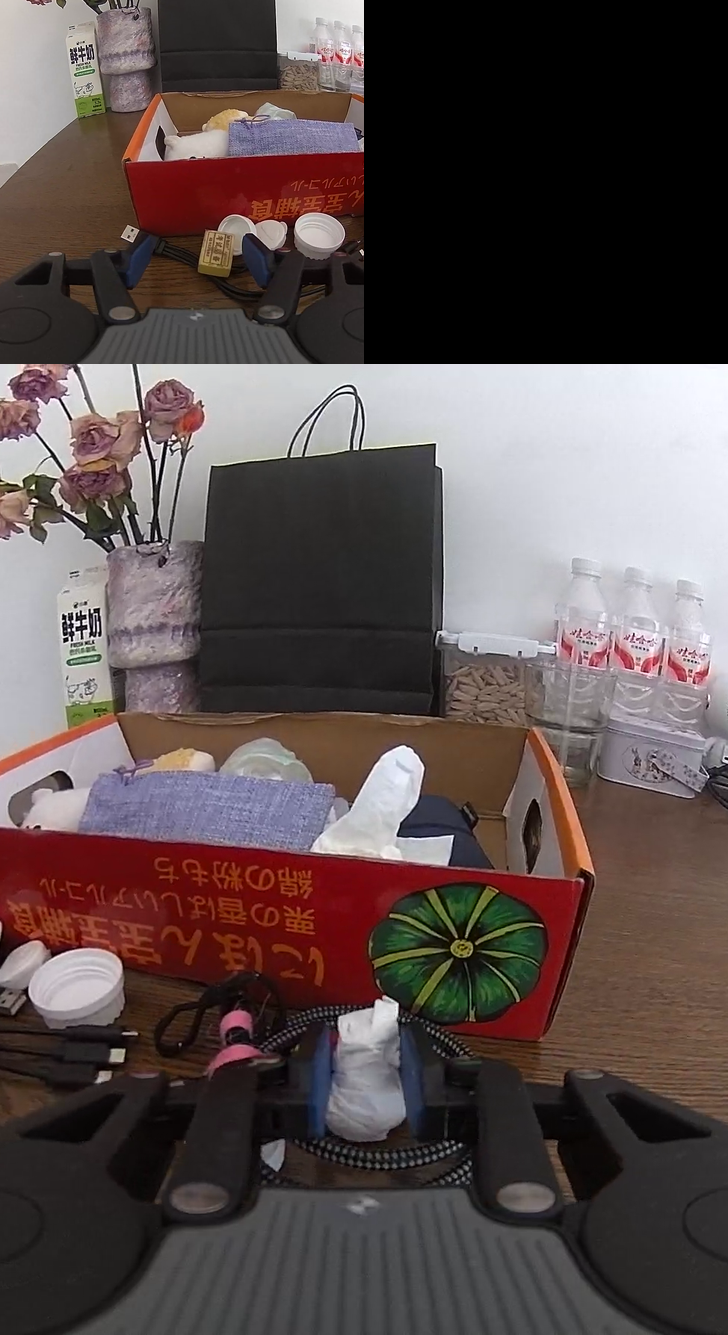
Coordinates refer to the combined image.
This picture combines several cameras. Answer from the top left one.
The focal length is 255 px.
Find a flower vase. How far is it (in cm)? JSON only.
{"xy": [126, 61], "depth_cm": 49.4}
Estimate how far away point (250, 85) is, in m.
0.532
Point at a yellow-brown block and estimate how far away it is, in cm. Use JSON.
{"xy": [217, 252], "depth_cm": 16.6}
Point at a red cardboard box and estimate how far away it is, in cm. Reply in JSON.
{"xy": [268, 183], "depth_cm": 17.8}
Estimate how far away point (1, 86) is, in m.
0.609
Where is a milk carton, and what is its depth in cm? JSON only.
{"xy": [86, 71], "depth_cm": 52.5}
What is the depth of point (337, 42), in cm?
54.0
